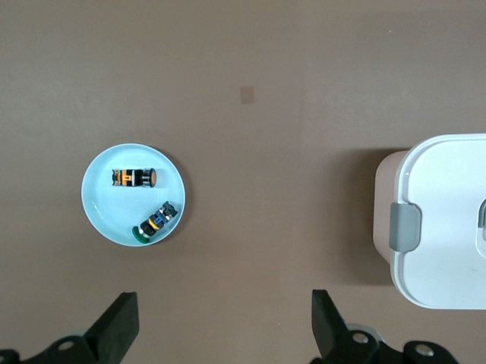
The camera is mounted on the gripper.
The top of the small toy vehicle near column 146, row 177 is 1.6 inches above the tabletop.
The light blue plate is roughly 7.3 inches across.
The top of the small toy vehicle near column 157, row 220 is 1.6 inches above the tabletop.
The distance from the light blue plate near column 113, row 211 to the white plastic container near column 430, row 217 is 20.2 inches.
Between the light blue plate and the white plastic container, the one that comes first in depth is the white plastic container.
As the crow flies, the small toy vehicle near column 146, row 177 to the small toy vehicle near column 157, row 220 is 3.0 inches.
